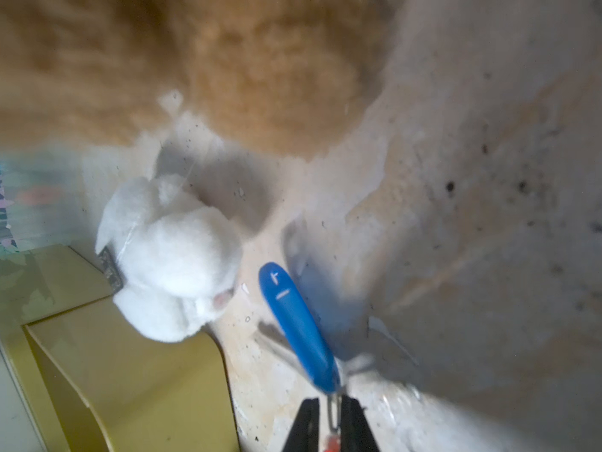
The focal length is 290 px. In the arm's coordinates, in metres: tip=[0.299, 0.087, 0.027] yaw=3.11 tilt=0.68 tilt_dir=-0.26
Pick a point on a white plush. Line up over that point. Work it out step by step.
White plush: at (172, 240)
Going straight down, the gripper lands at: (354, 379)
Gap right in the image ≈ -0.051 m
Gap up in the image ≈ 0.050 m
Image right, in the arm's axes = (cos(yaw), sin(yaw)) = (cos(3.11), sin(3.11)) = (-1.000, 0.032)
Image up, in the arm's axes = (-sin(yaw), cos(yaw)) = (-0.032, -1.000)
Move = gap right × image right + gap up × image up = -0.051 × (-1.000, 0.032) + 0.050 × (-0.032, -1.000) = (0.049, -0.052) m
New position = tip + move = (0.299, 0.087) + (0.049, -0.052) = (0.348, 0.035) m
Distance to move = √(0.049² + (-0.052)²) = 0.071 m
Already lined up (within 0.02 m)? 0.071 ≥ 0.02, so no
